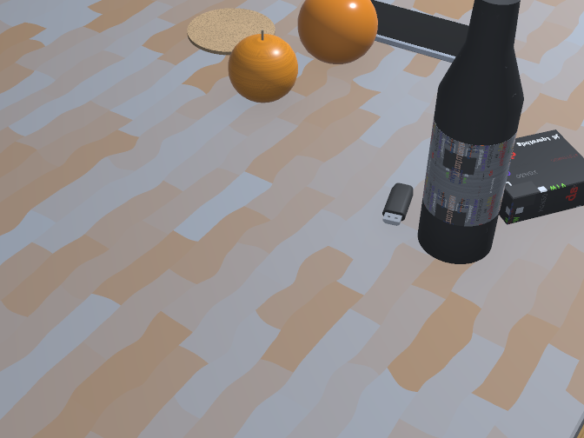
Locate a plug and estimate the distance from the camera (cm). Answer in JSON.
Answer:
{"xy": [397, 203], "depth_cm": 71.2}

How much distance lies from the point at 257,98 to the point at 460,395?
1.184 ft

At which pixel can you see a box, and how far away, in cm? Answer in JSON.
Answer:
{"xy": [547, 178], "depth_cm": 70.8}

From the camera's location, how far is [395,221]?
2.296 feet

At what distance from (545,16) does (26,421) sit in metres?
0.71

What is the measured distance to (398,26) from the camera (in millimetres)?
935

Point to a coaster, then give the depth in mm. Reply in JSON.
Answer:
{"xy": [226, 29], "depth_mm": 935}

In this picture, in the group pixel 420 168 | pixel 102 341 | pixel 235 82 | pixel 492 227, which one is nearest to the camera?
pixel 102 341

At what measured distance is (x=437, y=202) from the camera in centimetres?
64.5

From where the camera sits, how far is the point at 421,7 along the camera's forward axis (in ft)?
3.23

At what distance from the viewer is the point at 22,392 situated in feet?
1.91

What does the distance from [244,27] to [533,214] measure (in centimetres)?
39.5

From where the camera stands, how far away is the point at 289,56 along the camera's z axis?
80.7 cm

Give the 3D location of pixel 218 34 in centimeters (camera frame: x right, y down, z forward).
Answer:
(-7.8, -19.7, 92.7)

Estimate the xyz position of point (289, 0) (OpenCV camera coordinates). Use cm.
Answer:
(-0.2, -25.0, 99.4)

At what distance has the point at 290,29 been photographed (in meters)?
0.94

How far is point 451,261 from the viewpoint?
0.67m

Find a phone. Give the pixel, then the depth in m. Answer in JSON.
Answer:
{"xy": [419, 31], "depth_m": 0.927}

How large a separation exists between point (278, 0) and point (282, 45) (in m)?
0.21

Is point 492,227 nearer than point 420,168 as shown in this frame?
Yes
